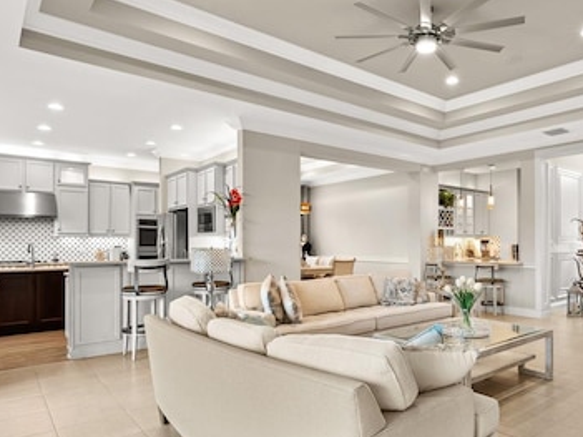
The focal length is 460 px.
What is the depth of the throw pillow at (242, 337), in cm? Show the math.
Endpoints: (208, 323), (276, 336)
Physical span: about 35.1 cm
Span in pixels = sqrt((276 - 208)^2 + (336 - 323)^2) = 69 px
Distance = focal length * physical span / span in pixels = 460 * 35.1 / 69 = 234.0 cm
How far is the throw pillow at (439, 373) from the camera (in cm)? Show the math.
Endpoints: (405, 356), (476, 356)
Physical span: about 30.2 cm
Span in pixels = 476 - 405 = 71 px
Distance = focal length * physical span / span in pixels = 460 * 30.2 / 71 = 195.7 cm
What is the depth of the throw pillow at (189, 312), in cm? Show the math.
Endpoints: (170, 302), (208, 323)
Physical span: about 27.5 cm
Span in pixels = sqrt((208 - 170)^2 + (323 - 302)^2) = 43 px
Distance = focal length * physical span / span in pixels = 460 * 27.5 / 43 = 294.2 cm
